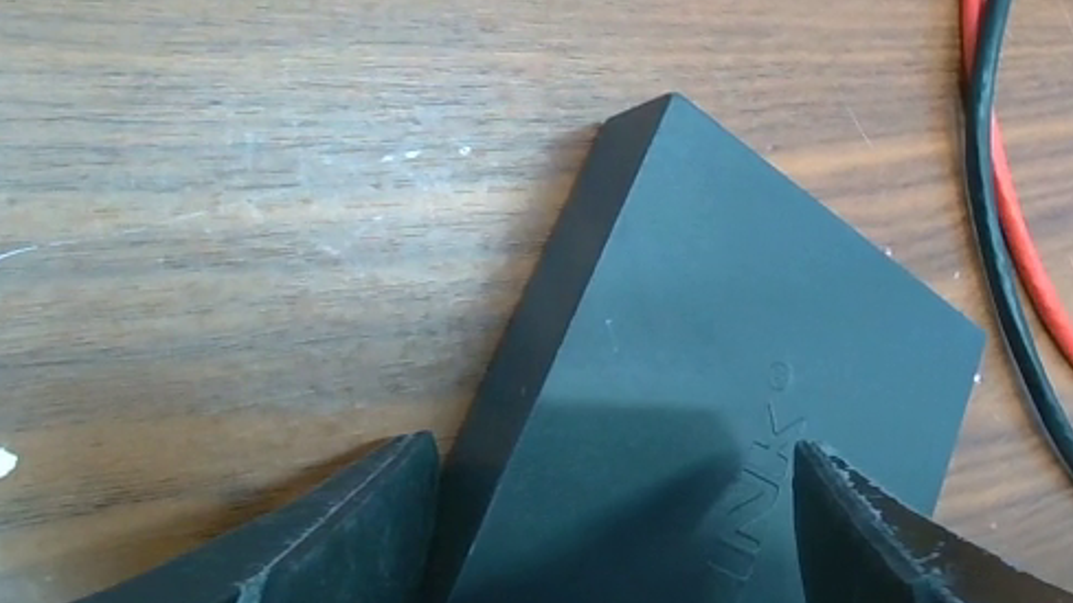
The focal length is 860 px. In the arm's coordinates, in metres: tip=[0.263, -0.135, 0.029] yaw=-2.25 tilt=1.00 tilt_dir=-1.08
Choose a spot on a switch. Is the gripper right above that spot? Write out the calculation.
Switch: pixel (692, 356)
Where the gripper would land: (614, 459)
Error right in the picture ≈ 0.012 m
Error up in the picture ≈ 0.017 m
Picture right, in the arm's axes = (cos(yaw), sin(yaw)) = (cos(-2.25), sin(-2.25)) = (-0.628, -0.778)
Picture up, in the arm's axes = (-sin(yaw), cos(yaw)) = (0.778, -0.628)
Move = error right * picture right + error up * picture up = 0.012 * (-0.628, -0.778) + 0.017 * (0.778, -0.628) = (0.006, -0.020) m
Goal = tip + move = (0.263, -0.135) + (0.006, -0.020) = (0.269, -0.155) m
Length of the move = sqrt(0.006^2 + (-0.020)^2) = 0.021 m
Lined up (within 0.02 m)? 0.021 >= 0.02, so no
